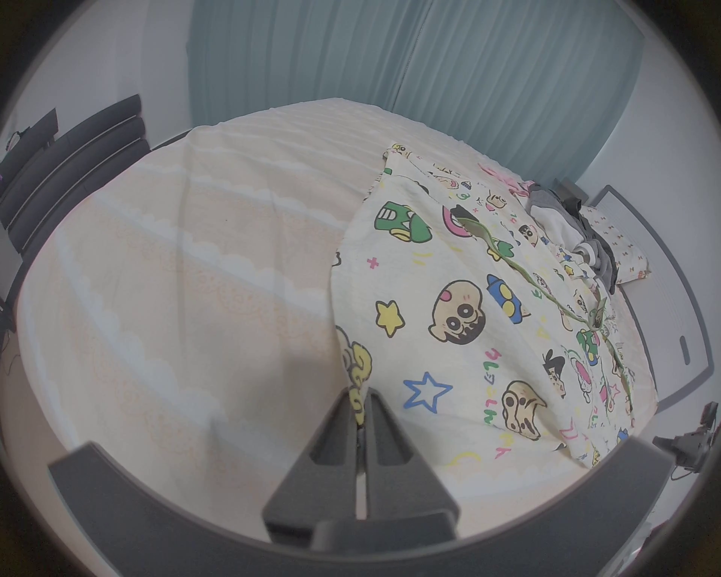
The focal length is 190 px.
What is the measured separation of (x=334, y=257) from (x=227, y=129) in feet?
1.29

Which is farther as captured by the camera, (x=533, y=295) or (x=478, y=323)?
(x=533, y=295)

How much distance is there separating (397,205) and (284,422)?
161 millimetres

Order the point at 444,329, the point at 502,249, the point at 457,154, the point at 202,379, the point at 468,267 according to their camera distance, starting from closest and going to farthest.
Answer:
1. the point at 202,379
2. the point at 444,329
3. the point at 468,267
4. the point at 502,249
5. the point at 457,154

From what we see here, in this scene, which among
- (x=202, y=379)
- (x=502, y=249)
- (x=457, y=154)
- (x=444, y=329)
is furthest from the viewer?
(x=457, y=154)

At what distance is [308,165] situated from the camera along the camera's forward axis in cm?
21.0

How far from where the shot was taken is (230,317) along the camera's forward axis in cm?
9.0

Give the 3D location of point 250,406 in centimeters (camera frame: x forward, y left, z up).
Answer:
(6.9, 4.7, -5.1)

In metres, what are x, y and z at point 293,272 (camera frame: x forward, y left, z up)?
(0.117, 0.041, 0.010)

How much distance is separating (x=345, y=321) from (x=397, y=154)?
279mm

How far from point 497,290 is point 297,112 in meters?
0.63

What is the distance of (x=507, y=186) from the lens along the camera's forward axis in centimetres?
50.6

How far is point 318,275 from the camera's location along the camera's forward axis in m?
0.12

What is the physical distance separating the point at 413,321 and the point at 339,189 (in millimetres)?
156

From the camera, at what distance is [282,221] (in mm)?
141

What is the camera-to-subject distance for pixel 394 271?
12.1cm

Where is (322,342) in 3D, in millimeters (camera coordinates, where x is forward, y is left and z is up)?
(95, 19, -27)

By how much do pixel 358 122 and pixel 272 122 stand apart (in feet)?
0.81

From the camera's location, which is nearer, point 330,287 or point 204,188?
point 330,287

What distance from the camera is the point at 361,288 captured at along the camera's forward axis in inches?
4.43

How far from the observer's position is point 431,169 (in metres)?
0.29

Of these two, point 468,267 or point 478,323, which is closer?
point 478,323

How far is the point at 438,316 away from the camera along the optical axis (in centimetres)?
11.4
